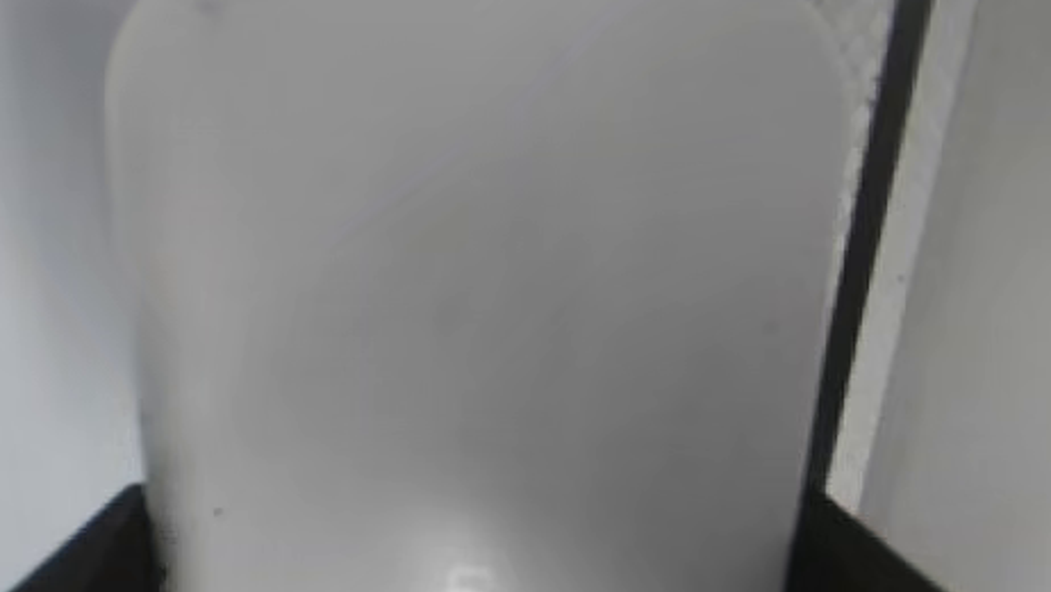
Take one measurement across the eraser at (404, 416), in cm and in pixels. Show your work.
Physical size ≈ 6.2 cm
Edge pixels: (142, 416), (810, 416)
Size in pixels = 810 − 142 = 668 px
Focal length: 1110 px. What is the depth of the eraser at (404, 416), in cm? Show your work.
Depth = focal length × physical size ÷ size in pixels = 1110 × 6.2 ÷ 668 = 10.3 cm
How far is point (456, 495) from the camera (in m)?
0.105
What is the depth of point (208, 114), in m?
0.094
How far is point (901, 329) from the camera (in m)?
0.143
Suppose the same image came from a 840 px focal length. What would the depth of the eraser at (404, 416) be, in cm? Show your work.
Depth = focal length × physical size ÷ size in pixels = 840 × 6.2 ÷ 668 = 7.8 cm
